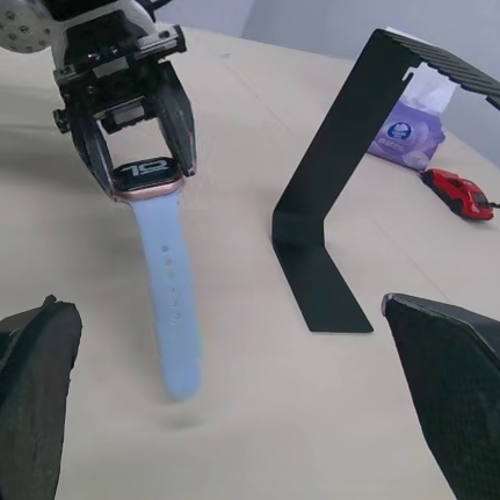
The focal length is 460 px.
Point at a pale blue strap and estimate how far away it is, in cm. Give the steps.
Location: (156, 214)
Edge pixels: (154, 199), (192, 396)
Size in pixels = sqrt((192 - 154)^2 + (396 - 199)^2) = 201 px
Physical size ≈ 10.4 cm
Depth = focal length * physical size / size in pixels = 460 * 10.4 / 201 = 23.8 cm
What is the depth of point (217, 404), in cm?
25.3
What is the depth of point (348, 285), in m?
0.377
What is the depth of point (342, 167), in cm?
36.3
